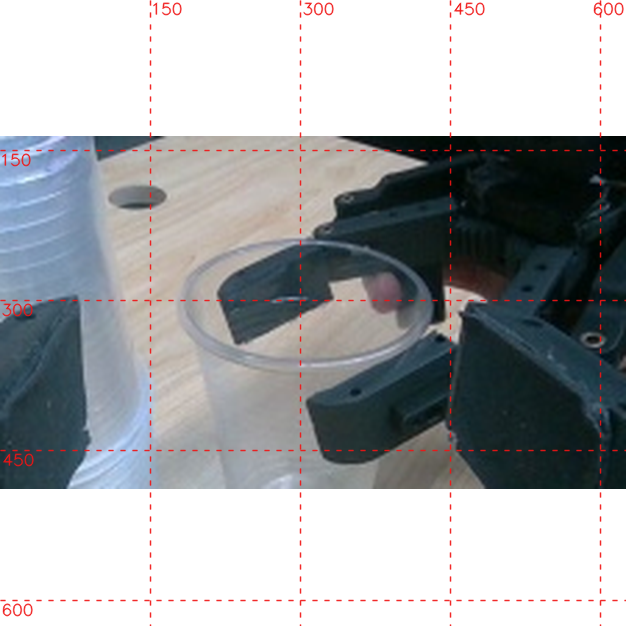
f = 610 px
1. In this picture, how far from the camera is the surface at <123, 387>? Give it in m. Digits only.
0.174
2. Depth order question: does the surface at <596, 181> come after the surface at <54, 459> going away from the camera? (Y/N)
Y
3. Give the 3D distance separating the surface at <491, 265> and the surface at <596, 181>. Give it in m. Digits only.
0.040
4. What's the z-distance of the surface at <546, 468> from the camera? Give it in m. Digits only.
0.084
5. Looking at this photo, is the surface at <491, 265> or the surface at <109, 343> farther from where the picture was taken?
surface at <491, 265>
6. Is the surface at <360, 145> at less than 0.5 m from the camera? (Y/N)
N
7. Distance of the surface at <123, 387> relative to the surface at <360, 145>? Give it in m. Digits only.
0.528
